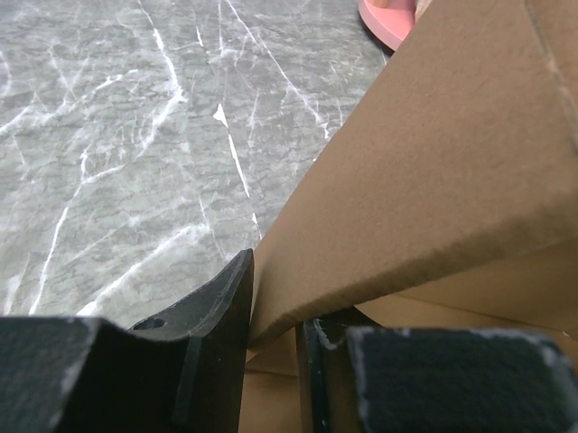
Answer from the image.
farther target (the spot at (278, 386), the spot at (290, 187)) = The spot at (290, 187)
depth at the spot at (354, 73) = 39.4 cm
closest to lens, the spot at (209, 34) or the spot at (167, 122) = The spot at (167, 122)
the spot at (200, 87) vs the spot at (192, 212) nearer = The spot at (192, 212)
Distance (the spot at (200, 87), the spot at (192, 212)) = 13.2 cm
